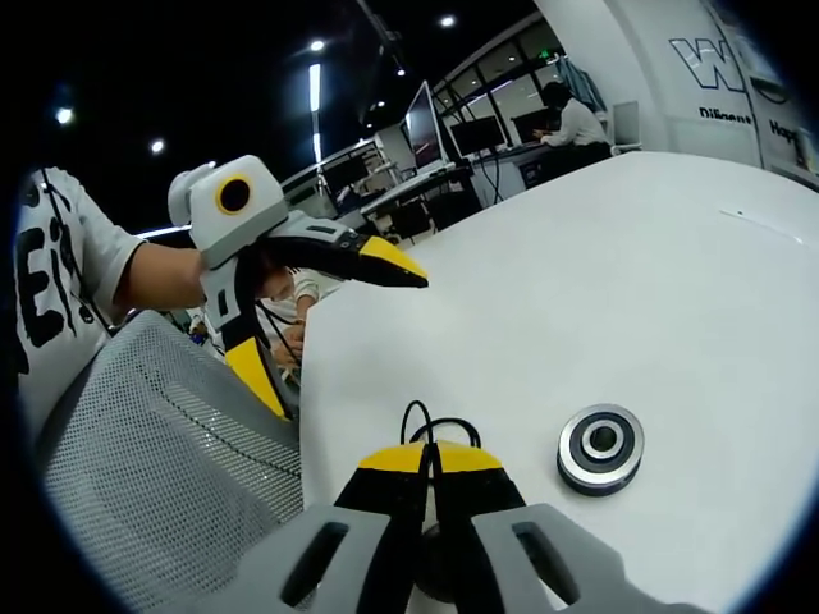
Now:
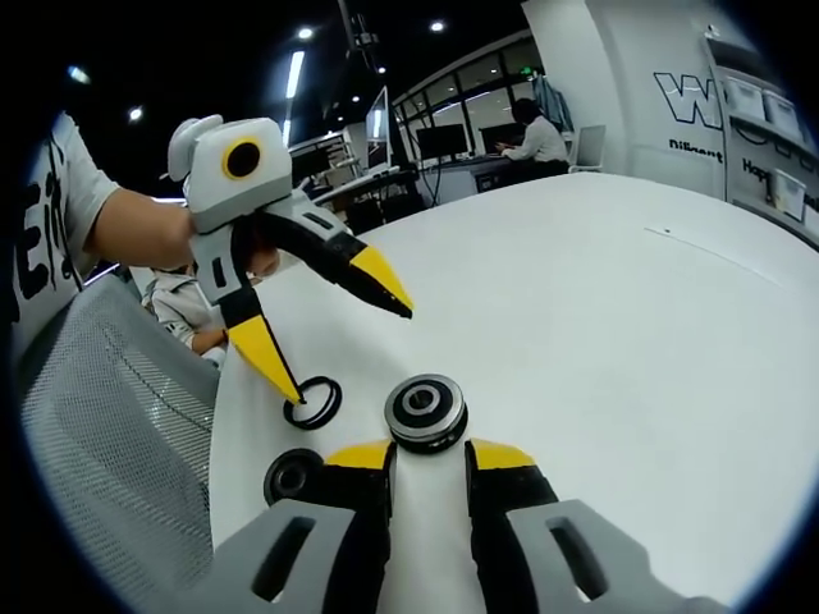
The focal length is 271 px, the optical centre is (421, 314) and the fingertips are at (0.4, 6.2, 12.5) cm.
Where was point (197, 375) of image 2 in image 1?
[257, 410]
